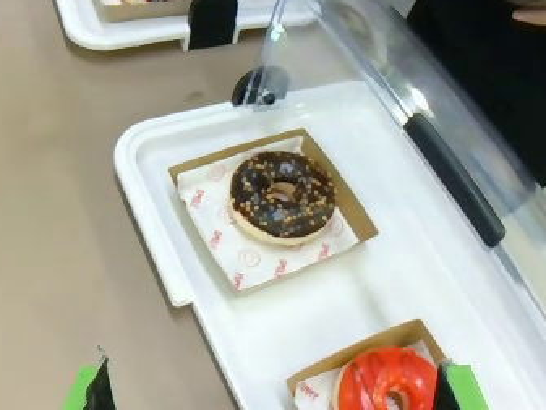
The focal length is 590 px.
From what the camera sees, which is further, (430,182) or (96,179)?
(430,182)

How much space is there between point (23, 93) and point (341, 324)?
381 mm

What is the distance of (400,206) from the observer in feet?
1.84

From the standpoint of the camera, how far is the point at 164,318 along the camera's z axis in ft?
1.49

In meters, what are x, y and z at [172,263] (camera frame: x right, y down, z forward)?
(-0.079, 0.046, 0.453)

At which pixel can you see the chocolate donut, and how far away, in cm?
(281, 195), 50.5 cm

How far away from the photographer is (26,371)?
1.322 ft

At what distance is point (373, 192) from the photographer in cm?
56.4

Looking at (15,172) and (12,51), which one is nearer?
(15,172)

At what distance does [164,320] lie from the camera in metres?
0.45

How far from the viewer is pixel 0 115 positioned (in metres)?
0.53

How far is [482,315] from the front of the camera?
51.2 cm

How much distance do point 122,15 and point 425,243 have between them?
1.303 feet

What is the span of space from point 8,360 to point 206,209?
0.689ft

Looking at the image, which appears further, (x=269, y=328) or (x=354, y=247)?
(x=354, y=247)

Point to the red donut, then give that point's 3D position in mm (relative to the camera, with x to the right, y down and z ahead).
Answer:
(384, 402), at (83, 146, 412)

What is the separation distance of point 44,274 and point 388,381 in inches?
11.19

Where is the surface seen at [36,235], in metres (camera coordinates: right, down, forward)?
(-0.199, 0.025, 0.467)

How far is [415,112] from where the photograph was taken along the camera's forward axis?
35.1 centimetres
